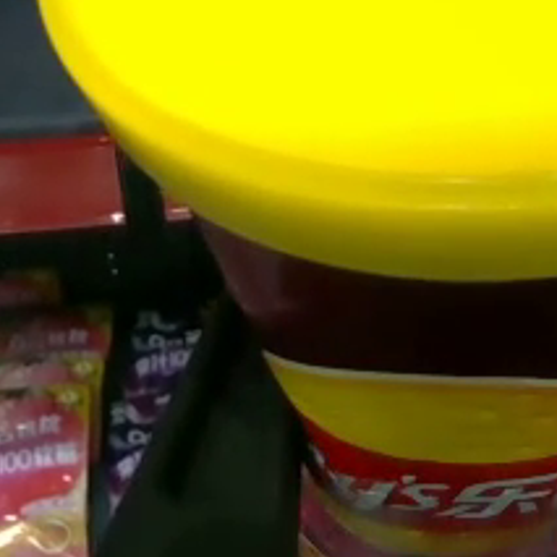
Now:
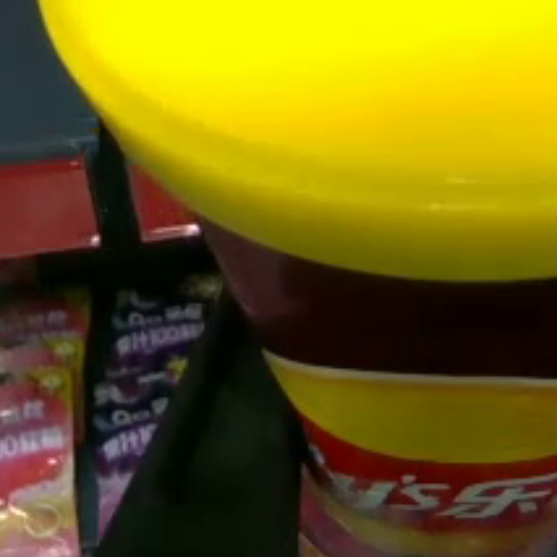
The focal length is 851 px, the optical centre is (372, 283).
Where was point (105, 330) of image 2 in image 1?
[125, 351]
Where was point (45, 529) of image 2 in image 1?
[55, 545]
